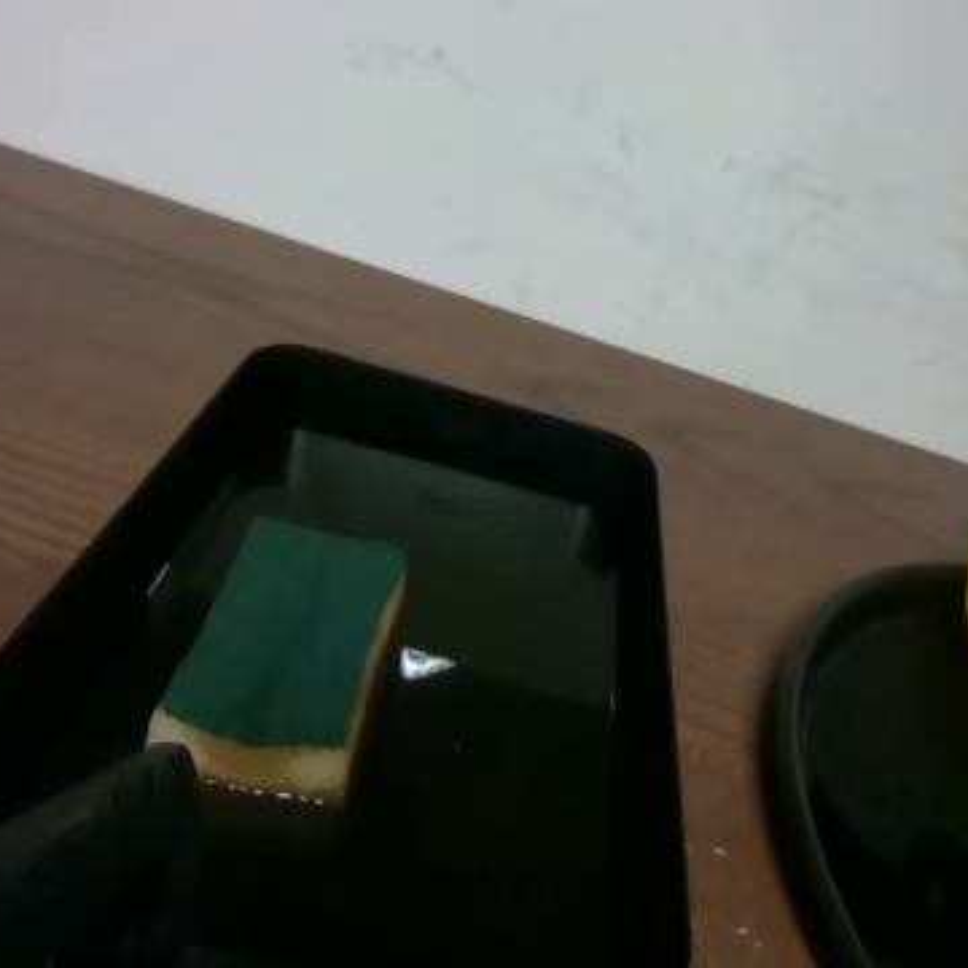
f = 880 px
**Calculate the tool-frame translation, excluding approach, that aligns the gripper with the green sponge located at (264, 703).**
Shift 3.9 inches to the left and 3.8 inches down.

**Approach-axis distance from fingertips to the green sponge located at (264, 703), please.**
The green sponge located at (264, 703): 5.1 inches.

